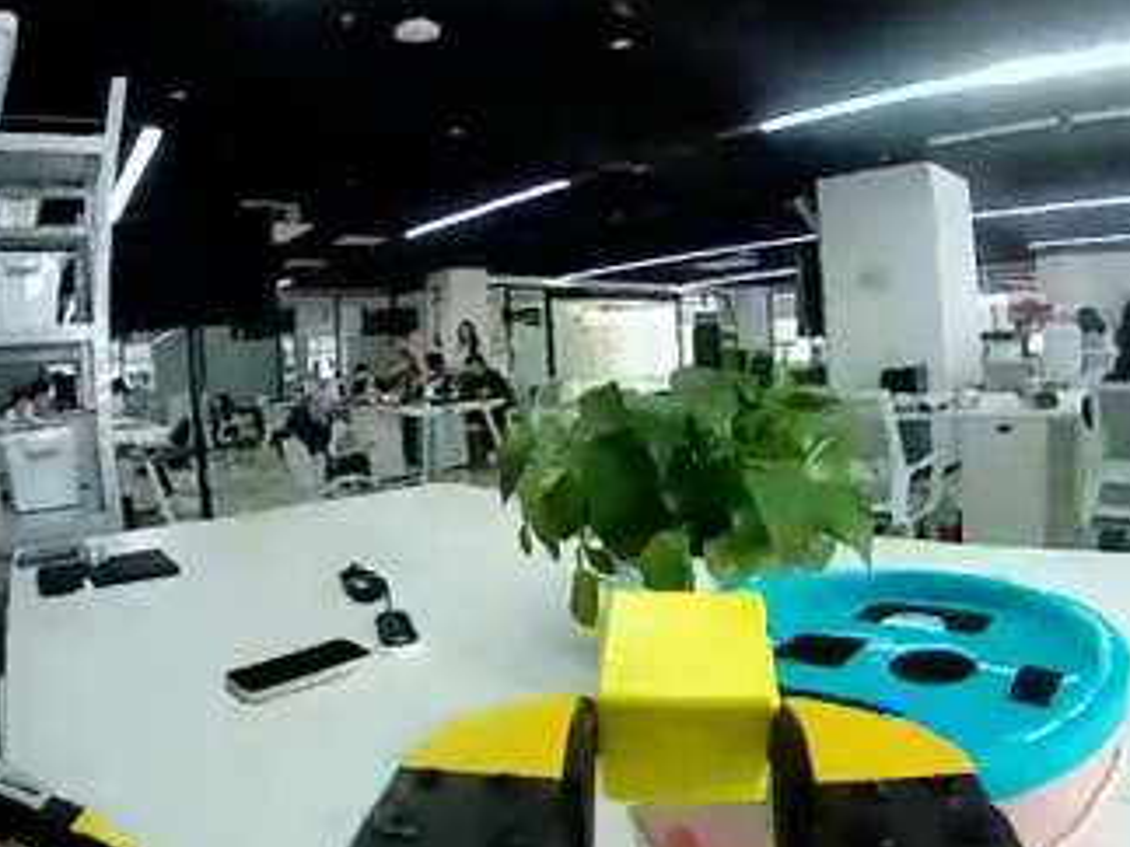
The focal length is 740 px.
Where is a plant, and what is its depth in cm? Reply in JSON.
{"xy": [718, 470], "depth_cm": 64.3}
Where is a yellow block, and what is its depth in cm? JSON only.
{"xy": [687, 673], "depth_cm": 11.1}
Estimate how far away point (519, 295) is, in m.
5.80
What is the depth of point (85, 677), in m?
0.58
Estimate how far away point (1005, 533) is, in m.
2.96
